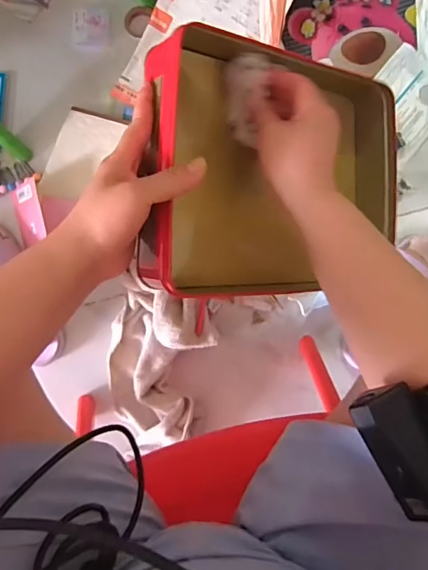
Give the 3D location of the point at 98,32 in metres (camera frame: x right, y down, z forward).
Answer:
(-0.189, -0.413, 0.697)

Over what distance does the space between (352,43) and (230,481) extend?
694 mm

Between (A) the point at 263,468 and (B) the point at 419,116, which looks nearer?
(A) the point at 263,468

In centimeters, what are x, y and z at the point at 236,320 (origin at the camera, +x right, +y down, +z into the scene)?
(3.6, 5.3, 73.7)

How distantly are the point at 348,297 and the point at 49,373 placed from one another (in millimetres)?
529

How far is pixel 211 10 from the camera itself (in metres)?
0.68

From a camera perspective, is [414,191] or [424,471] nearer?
[424,471]

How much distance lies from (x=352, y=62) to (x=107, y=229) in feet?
2.11

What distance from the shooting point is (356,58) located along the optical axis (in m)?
0.73

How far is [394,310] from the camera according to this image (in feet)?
0.94

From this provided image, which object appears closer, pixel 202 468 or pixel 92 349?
pixel 202 468

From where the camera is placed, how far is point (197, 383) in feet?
2.38

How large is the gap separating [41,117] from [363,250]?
2.034ft

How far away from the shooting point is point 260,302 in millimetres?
738

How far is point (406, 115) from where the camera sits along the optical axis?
733mm

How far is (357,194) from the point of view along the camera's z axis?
1.559ft

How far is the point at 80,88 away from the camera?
717mm

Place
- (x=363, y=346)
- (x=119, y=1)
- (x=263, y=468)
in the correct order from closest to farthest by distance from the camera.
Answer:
(x=363, y=346), (x=263, y=468), (x=119, y=1)

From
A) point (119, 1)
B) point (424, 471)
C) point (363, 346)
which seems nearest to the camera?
point (424, 471)

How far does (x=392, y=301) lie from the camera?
289mm

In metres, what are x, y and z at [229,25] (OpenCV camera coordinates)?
(0.026, -0.429, 0.696)

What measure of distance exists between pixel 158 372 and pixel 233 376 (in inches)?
4.68

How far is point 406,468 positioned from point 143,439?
507mm
